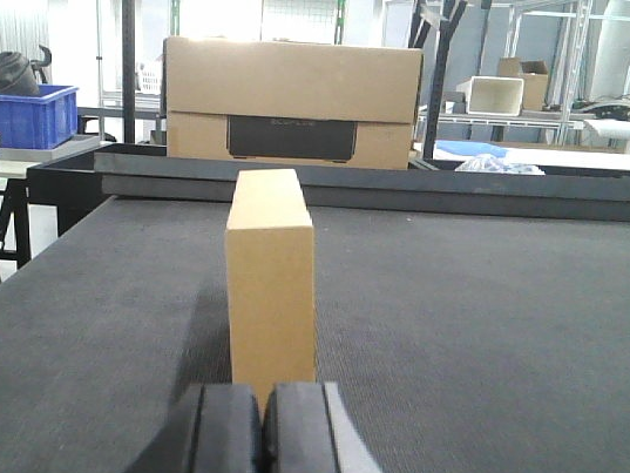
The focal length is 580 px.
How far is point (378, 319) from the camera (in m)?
0.61
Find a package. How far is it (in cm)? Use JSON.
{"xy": [270, 283], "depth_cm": 34.4}
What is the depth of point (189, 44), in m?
1.03
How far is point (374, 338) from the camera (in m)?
0.56
